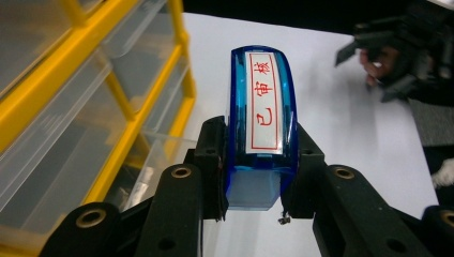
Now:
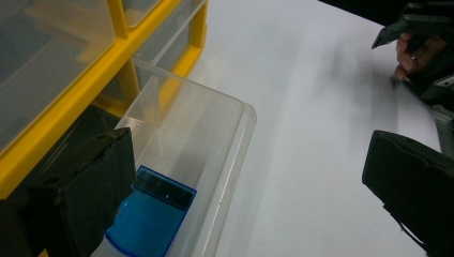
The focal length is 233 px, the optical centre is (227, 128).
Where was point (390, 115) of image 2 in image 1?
[367, 117]
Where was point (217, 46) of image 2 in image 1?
[208, 90]
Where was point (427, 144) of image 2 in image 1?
[406, 136]
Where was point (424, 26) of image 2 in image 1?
[371, 42]
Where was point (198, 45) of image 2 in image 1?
[191, 96]
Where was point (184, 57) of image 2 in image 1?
[182, 108]
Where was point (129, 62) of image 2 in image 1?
[139, 134]
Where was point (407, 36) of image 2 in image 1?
[365, 50]
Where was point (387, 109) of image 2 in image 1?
[364, 112]
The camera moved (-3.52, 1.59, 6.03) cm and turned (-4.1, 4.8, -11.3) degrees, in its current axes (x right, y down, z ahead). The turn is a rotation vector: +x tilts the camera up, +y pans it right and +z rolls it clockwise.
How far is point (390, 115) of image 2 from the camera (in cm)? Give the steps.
In image 1: (367, 117)
Lens distortion: small
Corrected for the turn = (367, 117) rotated by (4.1, -4.8, 11.3) degrees = (343, 126)
Disparity in x = 343 − 390 = -47 px
Pixels from centre = 343 − 227 = 116 px
Depth = (focal length × move right − pixels from centre × move ahead) / disparity = (233 × (-3.52) − 116 × 6.03) / (-47) = (-820.16 − 699.48) / (-47) = -1519.64 / (-47) = 32.3 cm
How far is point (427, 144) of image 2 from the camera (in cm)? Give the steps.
In image 1: (406, 136)
Lens distortion: small
Corrected for the turn = (406, 136) rotated by (4.1, -4.8, 11.3) degrees = (373, 150)
Disparity in x = 373 − 427 = -54 px
Pixels from centre = 373 − 227 = 146 px
Depth = (focal length × move right − pixels from centre × move ahead) / disparity = (233 × (-3.52) − 146 × 6.03) / (-54) = (-820.16 − 880.38) / (-54) = -1700.54 / (-54) = 31.5 cm
